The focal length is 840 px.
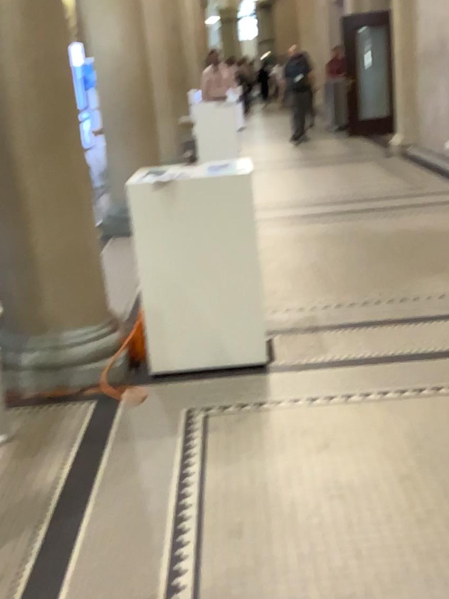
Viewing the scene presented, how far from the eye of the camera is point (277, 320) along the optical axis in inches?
191

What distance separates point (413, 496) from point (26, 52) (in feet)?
8.51

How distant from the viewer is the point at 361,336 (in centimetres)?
456

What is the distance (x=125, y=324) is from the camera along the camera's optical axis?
4.54 meters

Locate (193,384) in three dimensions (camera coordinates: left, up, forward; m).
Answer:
(0.15, -0.42, 4.16)

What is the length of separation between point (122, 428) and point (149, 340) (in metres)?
0.64

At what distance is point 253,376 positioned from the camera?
4191mm

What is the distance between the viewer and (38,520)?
9.86ft

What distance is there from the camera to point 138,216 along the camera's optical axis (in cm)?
406

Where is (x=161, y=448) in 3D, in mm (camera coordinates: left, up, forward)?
(255, -608, 3468)

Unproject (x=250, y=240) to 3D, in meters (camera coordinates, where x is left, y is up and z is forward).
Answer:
(-0.12, 0.29, 4.09)

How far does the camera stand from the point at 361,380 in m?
4.02

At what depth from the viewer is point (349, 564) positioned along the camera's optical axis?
2.56 m

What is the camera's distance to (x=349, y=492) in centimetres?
298
